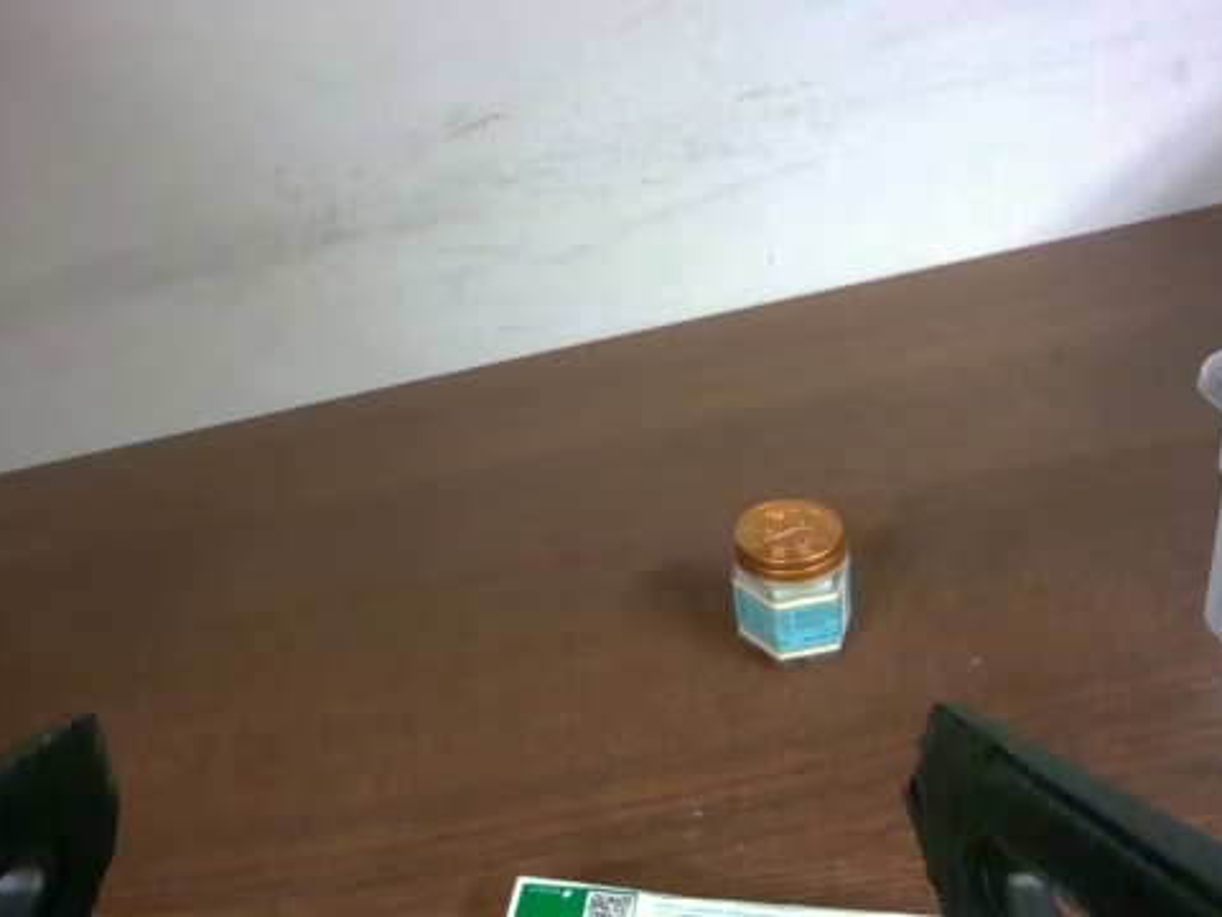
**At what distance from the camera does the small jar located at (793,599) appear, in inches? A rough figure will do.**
12 inches

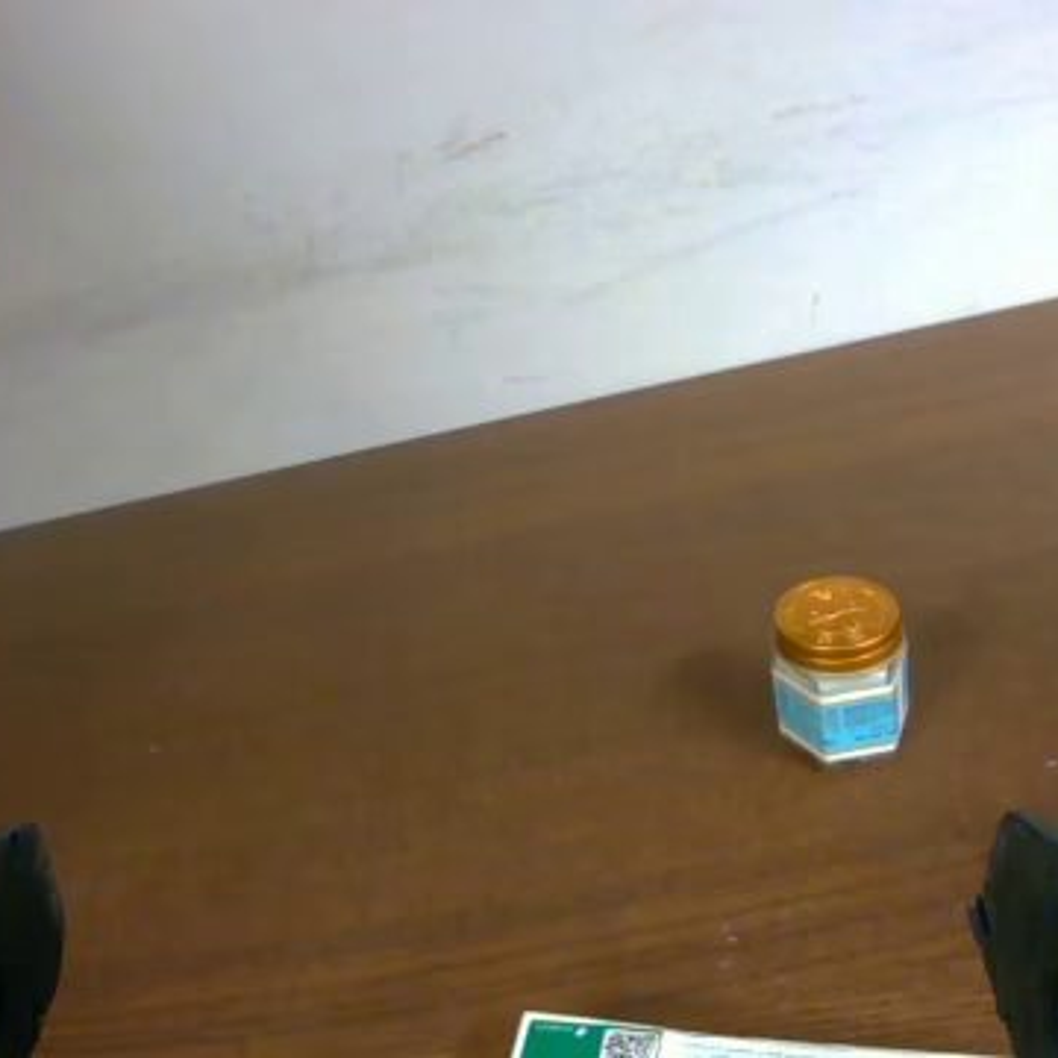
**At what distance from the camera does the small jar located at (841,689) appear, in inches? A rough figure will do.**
12 inches

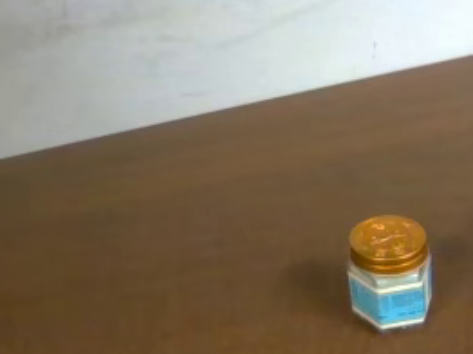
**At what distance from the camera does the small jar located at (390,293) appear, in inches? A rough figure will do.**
12 inches

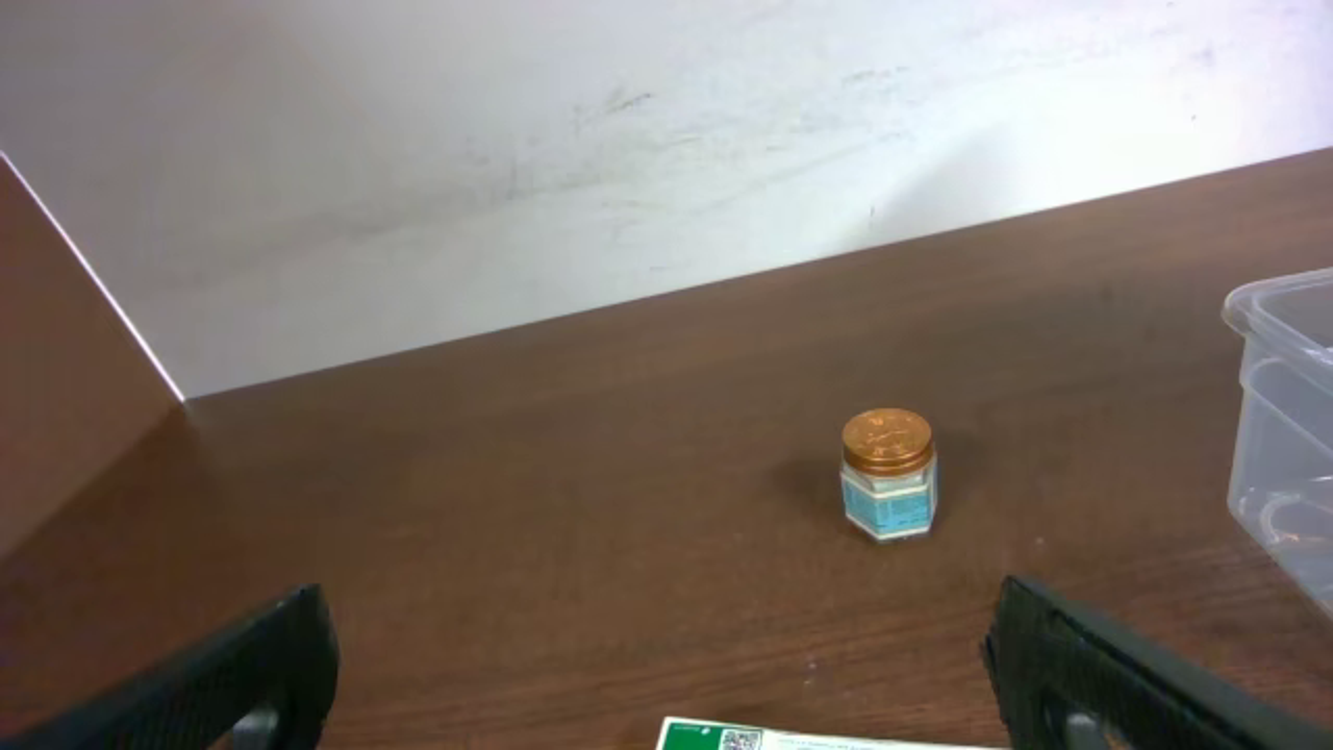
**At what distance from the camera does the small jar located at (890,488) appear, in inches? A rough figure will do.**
12 inches

